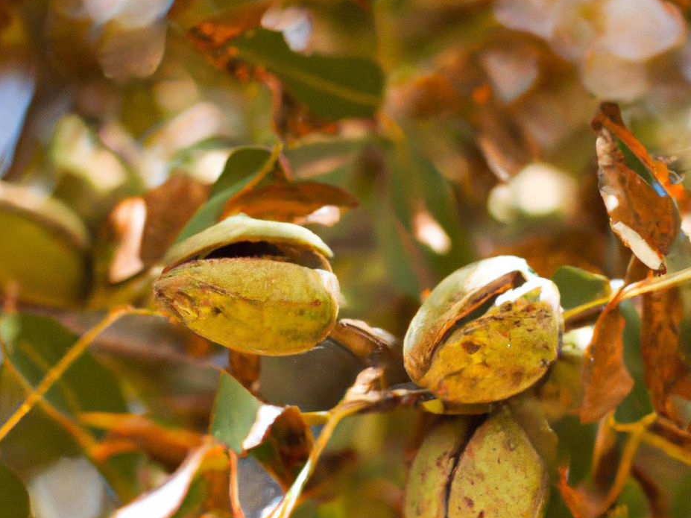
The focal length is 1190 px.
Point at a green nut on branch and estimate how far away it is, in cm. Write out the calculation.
Location: (253, 286)
Edge pixels: (162, 273), (338, 299)
Span in pixels = sqrt((338 - 162)^2 + (299 - 273)^2) = 178 px
Physical span: about 4.0 cm
Distance from the camera = focal length * physical span / span in pixels = 1190 * 4.0 / 178 = 26.7 cm
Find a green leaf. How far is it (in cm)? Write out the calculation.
Location: (72, 384)
Edge pixels: (19, 313), (135, 493)
Span in pixels = sqrt((135 - 19)^2 + (493 - 313)^2) = 214 px
Physical span: about 5.9 cm
Distance from the camera = focal length * physical span / span in pixels = 1190 * 5.9 / 214 = 32.8 cm
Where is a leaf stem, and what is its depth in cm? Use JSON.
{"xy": [36, 398], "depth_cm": 32.6}
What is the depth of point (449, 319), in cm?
26.5
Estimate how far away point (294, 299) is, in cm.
26.5
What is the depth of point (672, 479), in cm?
32.0
